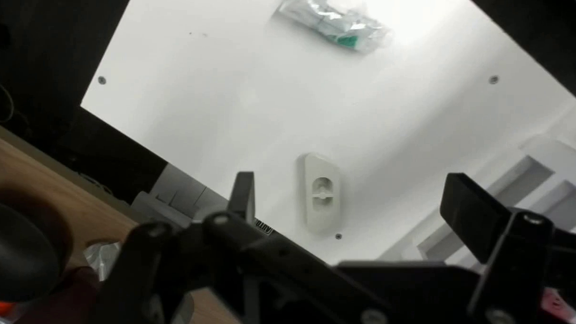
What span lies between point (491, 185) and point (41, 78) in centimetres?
127.5

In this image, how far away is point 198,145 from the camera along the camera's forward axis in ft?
1.167

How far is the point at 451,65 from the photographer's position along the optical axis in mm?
316

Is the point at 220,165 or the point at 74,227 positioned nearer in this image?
the point at 220,165

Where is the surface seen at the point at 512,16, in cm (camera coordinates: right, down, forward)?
(64.3, -41.7, 100.6)

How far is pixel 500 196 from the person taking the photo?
33.8 cm

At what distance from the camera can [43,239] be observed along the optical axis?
1.397 ft

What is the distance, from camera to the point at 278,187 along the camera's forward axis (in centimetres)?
37.1

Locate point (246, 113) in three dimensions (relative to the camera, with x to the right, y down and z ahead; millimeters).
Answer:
(-40, -48, 341)

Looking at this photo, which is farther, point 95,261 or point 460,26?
point 95,261

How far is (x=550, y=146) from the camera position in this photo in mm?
325

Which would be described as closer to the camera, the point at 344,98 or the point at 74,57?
the point at 344,98

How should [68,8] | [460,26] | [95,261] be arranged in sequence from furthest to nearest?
[68,8]
[95,261]
[460,26]

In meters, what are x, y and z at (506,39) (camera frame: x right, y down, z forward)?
(0.191, -0.107, 0.305)

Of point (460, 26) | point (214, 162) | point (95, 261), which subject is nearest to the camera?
point (460, 26)

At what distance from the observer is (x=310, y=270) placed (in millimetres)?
84

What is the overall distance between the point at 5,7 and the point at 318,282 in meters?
1.373

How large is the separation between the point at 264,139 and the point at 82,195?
28.4 centimetres

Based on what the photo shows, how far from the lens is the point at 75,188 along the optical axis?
1.518 feet

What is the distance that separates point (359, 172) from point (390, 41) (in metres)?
0.129

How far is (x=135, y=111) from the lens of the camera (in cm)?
34.6

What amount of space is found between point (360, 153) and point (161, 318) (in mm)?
294

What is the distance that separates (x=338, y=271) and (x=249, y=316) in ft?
0.105
